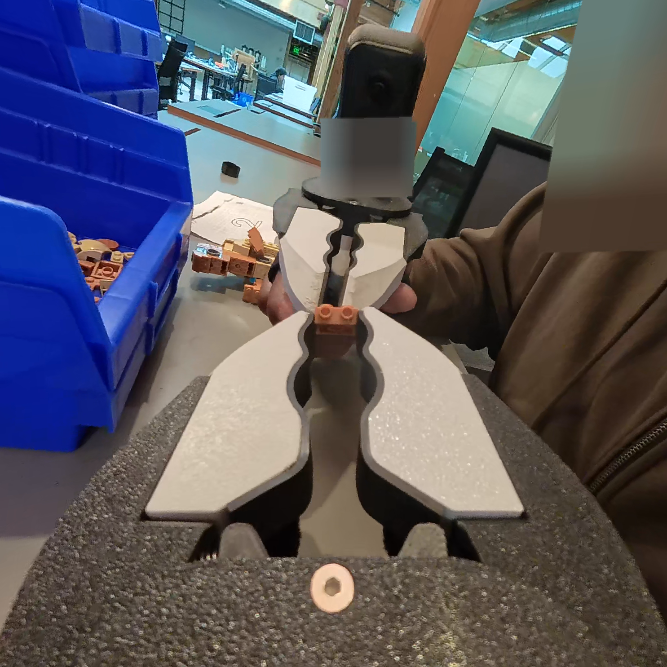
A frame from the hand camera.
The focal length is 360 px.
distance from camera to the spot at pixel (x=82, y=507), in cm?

around 6 centimetres

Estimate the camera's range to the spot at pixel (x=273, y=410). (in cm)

around 8 centimetres

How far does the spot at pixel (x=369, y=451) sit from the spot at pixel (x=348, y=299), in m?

around 0.09 metres

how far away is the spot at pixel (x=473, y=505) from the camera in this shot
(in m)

around 0.06 metres

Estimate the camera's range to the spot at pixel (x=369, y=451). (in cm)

around 7 centimetres

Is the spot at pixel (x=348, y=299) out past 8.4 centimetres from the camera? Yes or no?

yes

